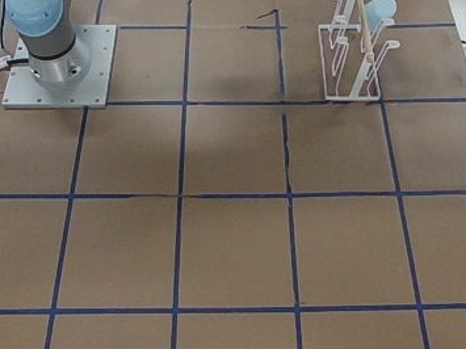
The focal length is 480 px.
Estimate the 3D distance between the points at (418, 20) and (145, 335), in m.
1.028
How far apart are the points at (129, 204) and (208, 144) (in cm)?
22.2
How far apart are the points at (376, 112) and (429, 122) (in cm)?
12.6
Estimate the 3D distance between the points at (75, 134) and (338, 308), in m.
0.696
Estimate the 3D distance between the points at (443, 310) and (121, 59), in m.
0.928
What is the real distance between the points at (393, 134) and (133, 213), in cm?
62.0
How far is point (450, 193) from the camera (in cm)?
105.8
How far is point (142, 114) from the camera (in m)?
1.168
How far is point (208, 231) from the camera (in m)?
1.024
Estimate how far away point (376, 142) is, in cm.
112.4
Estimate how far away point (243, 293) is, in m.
0.963
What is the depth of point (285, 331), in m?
0.927
